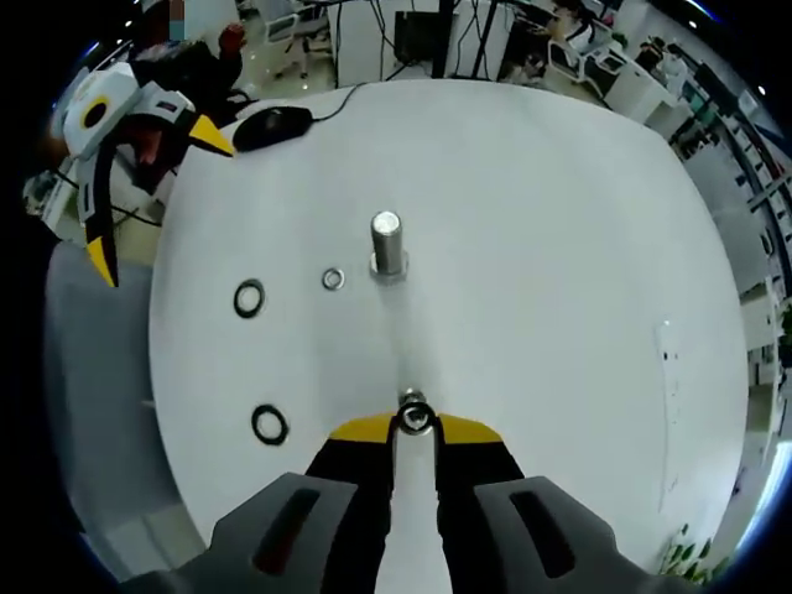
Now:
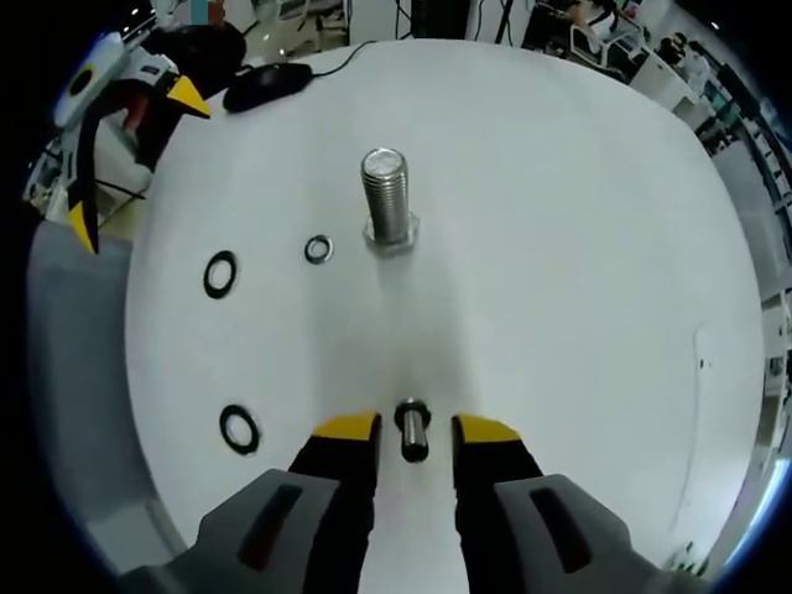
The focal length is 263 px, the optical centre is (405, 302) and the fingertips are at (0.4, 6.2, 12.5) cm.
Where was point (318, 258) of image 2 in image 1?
[333, 286]
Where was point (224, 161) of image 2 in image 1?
[240, 198]
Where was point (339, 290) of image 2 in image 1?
[349, 313]
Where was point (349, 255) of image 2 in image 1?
[357, 284]
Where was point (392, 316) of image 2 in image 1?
[392, 334]
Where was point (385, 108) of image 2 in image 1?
[378, 152]
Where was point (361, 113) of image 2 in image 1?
[359, 158]
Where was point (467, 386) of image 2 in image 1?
[452, 391]
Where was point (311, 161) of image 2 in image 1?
[319, 203]
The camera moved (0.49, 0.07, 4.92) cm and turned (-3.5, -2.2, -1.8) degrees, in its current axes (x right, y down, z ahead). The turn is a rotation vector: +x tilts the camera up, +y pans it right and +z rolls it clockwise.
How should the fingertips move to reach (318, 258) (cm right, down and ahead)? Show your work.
Same point in image 1: (333, 286)
Lens distortion: too large to triangulate
Depth ≈ 15.6 cm
Right of the camera ≈ -5.4 cm
Down from the camera ≈ -2.8 cm
From the fingertips = (right, down, depth) - fingertips = (-5.4, -2.8, 15.6) - (0.4, 6.2, 12.5) = (-5.8, -9.0, 3.1) cm
Between the fingers? no
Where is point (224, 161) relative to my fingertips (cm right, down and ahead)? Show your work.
Same point in image 1: (240, 198)
Lens distortion: too large to triangulate
Depth ≈ 17.8 cm
Right of the camera ≈ -17.2 cm
Down from the camera ≈ -13.4 cm
From the fingertips = (right, down, depth) - fingertips = (-17.2, -13.4, 17.8) - (0.4, 6.2, 12.5) = (-17.6, -19.6, 5.3) cm
Between the fingers? no
